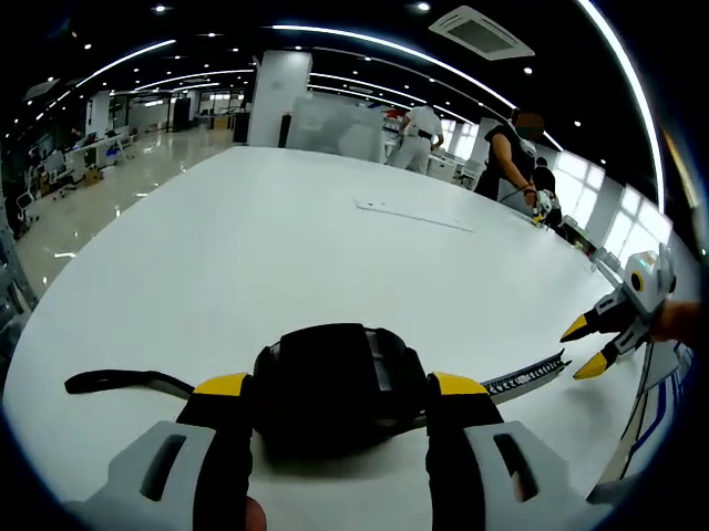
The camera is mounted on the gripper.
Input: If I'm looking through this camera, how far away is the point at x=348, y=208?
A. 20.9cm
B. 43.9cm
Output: B
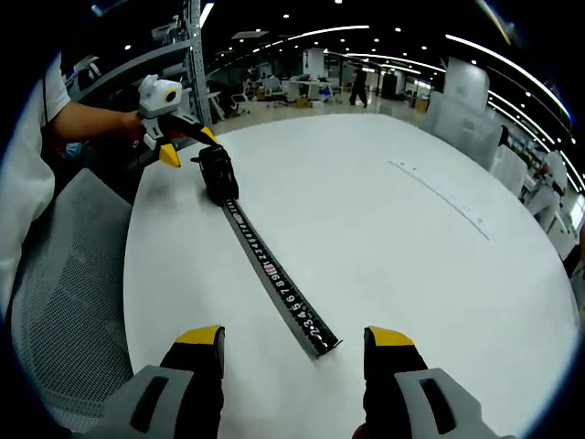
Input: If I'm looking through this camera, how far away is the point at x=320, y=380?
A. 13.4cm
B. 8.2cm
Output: A
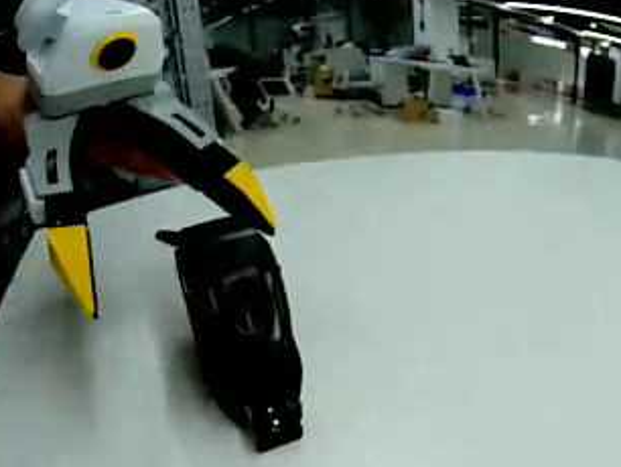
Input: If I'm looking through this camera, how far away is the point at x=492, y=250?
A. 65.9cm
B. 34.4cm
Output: B
